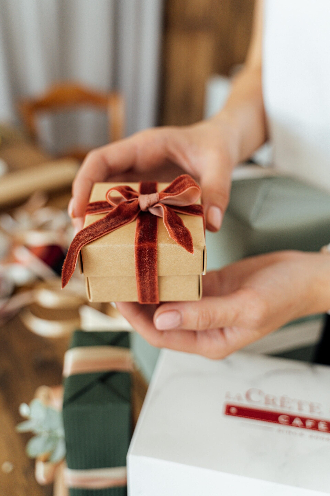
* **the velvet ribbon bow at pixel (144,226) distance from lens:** 33.3 centimetres
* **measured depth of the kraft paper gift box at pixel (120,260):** 32.7 centimetres
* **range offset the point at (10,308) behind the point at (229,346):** 11.8 centimetres
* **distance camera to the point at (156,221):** 34.0 centimetres
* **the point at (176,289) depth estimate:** 34.3 centimetres
